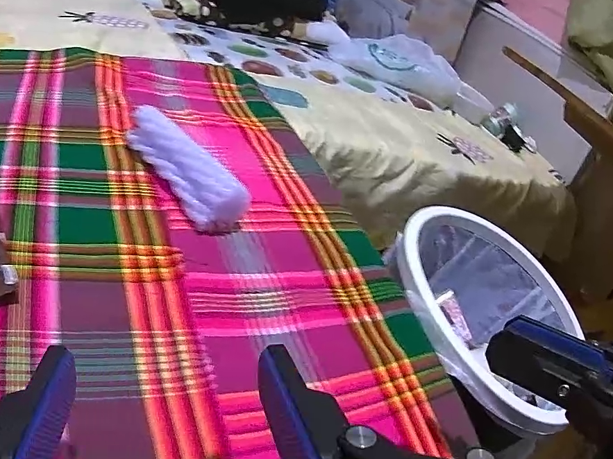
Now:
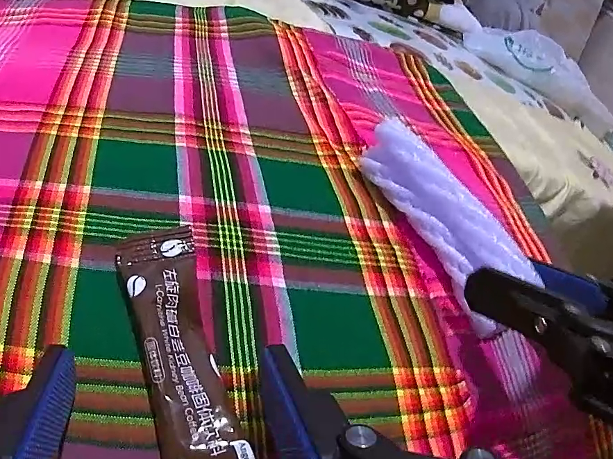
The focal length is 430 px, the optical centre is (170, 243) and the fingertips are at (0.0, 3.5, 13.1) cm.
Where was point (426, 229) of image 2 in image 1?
[161, 169]
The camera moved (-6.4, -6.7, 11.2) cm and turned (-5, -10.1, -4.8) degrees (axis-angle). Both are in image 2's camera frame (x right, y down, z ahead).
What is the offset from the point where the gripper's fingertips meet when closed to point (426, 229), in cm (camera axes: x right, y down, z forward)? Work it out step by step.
In image 1: (161, 169)
Lens distortion: too large to triangulate
Depth ≈ 16.7 cm
Right of the camera ≈ 11.4 cm
Down from the camera ≈ -0.7 cm
From the fingertips = (right, down, depth) - fingertips = (11.4, -0.7, 16.7) - (0.0, 3.5, 13.1) = (11.4, -4.2, 3.6) cm
Would closing now pinch that exact spot? no
